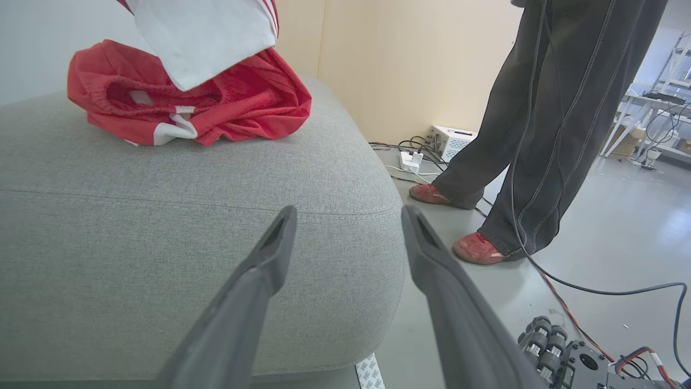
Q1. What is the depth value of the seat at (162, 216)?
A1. It's about 22.2 centimeters away.

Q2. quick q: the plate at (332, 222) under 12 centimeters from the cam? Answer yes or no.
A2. I can't answer that: there isn't a plate in the photo.

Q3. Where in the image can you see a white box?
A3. (451, 141)

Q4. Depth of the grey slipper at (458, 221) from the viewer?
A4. No grey slipper in view, so I can't say.

